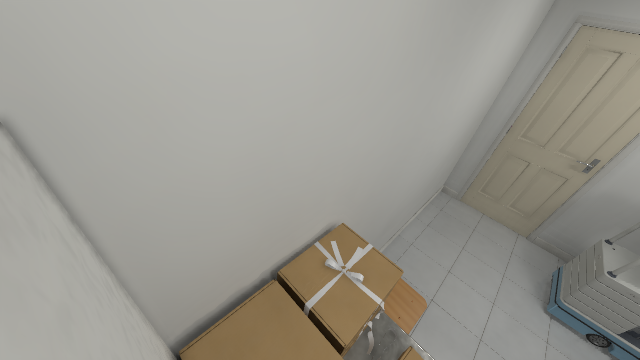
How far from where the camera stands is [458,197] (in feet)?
10.36

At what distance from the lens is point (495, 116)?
2570mm

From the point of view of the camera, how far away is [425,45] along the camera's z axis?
2.547 ft

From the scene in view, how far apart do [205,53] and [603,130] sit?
316.2 cm

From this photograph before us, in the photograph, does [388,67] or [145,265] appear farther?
[388,67]

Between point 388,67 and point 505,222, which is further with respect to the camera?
point 505,222

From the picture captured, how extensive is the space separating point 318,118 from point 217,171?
0.27m

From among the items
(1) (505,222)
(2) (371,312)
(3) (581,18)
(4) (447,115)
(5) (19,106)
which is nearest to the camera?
(5) (19,106)

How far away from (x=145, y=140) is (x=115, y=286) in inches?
9.11

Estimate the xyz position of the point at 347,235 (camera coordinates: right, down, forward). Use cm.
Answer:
(11.1, 22.4, 96.5)

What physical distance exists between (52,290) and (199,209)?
31.5 centimetres

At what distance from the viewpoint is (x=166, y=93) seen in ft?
1.05

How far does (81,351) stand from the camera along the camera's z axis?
0.497 ft

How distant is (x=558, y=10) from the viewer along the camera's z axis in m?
2.00

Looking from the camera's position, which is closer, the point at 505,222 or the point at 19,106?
the point at 19,106

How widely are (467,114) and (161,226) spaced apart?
6.993ft

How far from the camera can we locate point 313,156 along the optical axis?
2.134ft

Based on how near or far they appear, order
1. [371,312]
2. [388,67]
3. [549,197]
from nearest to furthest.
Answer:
1. [388,67]
2. [371,312]
3. [549,197]

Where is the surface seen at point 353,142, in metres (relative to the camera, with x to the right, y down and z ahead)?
(0.108, -0.121, 0.772)

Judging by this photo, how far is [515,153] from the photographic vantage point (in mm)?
2569

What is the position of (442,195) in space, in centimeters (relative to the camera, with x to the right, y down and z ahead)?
(164.8, 20.9, 321.9)

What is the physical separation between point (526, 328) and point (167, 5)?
2896 mm

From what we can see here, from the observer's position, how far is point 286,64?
43.3cm
